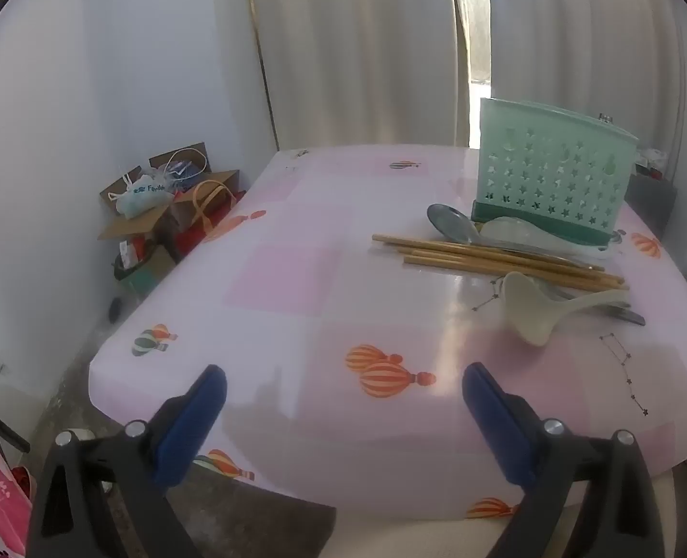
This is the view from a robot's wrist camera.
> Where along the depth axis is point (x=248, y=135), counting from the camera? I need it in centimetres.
Around 104.7 cm.
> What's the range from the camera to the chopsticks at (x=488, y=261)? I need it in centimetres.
Depth: 24.8 cm.
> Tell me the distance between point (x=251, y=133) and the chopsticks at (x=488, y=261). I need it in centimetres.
Straight line: 113.1 cm.
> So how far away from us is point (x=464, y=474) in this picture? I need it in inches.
Maybe 4.9 in.
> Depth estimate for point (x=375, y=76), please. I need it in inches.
Approximately 39.2 in.
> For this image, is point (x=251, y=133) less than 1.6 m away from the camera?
yes
